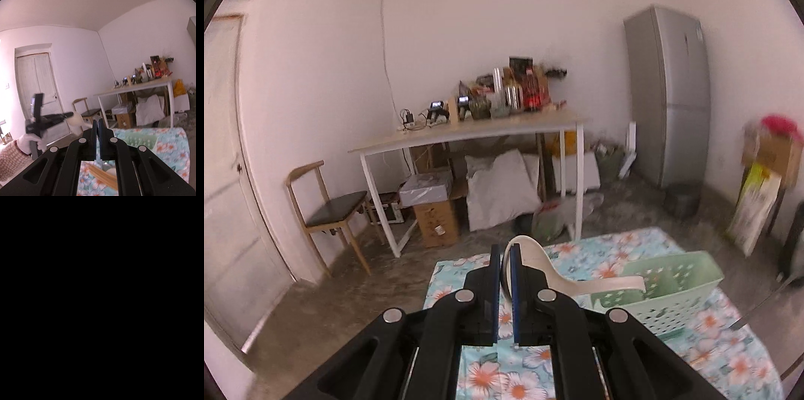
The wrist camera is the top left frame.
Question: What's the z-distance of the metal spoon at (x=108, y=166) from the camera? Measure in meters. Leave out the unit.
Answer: 0.3

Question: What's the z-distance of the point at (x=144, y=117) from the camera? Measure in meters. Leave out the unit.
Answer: 1.4

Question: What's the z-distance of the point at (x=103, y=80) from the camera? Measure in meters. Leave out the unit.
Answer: 2.5

